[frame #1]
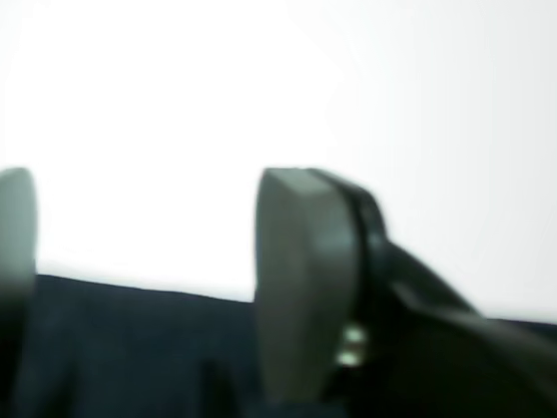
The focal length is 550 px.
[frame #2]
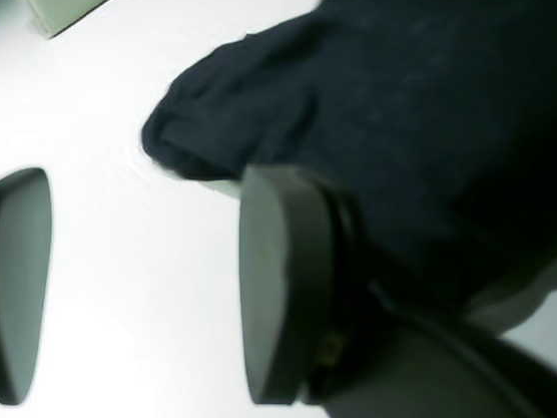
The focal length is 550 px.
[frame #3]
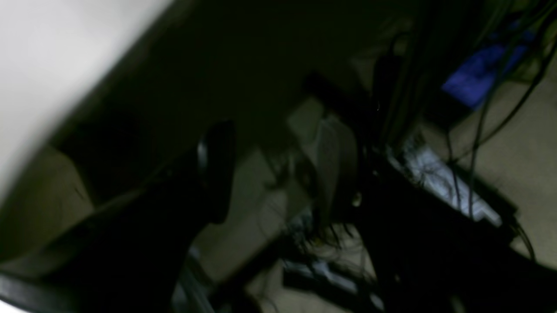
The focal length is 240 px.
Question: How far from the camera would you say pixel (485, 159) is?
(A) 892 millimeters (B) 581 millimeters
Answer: B

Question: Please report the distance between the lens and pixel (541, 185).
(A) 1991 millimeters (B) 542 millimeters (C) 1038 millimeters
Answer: B

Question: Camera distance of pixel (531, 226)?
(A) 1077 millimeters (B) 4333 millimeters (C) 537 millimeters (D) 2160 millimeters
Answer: C

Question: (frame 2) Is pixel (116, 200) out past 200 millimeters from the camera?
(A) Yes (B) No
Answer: A

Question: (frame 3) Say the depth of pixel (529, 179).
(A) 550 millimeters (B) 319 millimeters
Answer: A

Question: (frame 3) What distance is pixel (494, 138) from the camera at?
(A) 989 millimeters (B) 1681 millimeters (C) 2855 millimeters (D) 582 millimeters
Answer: D

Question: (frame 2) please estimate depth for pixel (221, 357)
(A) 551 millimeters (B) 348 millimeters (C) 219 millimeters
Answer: C

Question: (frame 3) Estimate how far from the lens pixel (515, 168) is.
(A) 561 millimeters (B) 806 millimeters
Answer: A

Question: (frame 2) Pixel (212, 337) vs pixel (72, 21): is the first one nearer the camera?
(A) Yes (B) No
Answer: A

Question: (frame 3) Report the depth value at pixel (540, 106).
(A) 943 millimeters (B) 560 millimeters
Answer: B

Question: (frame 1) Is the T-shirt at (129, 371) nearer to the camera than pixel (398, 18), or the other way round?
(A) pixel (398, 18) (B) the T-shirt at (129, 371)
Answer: B

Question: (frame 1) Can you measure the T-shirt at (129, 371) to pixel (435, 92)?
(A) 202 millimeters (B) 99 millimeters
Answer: A

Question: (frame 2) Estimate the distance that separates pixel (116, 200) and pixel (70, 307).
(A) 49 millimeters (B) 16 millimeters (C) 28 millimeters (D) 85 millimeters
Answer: D

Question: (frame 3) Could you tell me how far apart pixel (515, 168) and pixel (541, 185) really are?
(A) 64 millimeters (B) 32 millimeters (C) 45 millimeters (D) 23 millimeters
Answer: A

